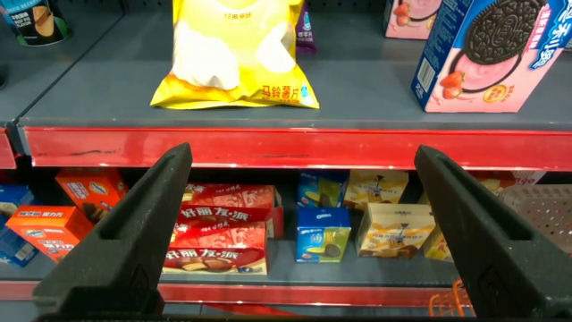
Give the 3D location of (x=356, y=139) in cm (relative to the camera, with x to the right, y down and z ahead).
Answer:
(7.0, -2.0, 28.6)

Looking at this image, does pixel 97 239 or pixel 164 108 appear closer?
pixel 97 239

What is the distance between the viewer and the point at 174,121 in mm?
286

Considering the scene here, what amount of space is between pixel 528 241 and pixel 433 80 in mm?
238

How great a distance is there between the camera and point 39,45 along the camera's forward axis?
40.9 centimetres

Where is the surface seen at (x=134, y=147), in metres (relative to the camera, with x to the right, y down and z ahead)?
(-0.151, -0.013, 0.292)

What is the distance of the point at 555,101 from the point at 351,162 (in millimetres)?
227

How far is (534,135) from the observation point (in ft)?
0.918

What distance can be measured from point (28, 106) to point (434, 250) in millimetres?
657

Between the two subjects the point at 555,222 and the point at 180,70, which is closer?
the point at 180,70

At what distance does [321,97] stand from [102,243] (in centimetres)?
27.0

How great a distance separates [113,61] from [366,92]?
0.320 meters

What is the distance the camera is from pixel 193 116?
28.9 cm

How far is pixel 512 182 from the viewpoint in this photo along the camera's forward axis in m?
0.430

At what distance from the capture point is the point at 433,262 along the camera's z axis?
57.9 centimetres

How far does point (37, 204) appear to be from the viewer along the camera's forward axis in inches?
24.17

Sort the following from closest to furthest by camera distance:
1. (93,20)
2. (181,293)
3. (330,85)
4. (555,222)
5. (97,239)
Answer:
(97,239)
(330,85)
(555,222)
(93,20)
(181,293)

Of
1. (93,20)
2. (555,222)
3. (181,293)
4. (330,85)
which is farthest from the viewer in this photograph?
(181,293)

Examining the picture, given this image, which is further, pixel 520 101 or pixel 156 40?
pixel 156 40

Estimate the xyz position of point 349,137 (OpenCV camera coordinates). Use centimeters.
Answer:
(6.3, -2.3, 28.5)

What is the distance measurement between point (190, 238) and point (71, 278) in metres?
0.526

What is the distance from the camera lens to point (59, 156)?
295mm

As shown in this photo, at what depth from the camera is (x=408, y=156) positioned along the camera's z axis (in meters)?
0.292
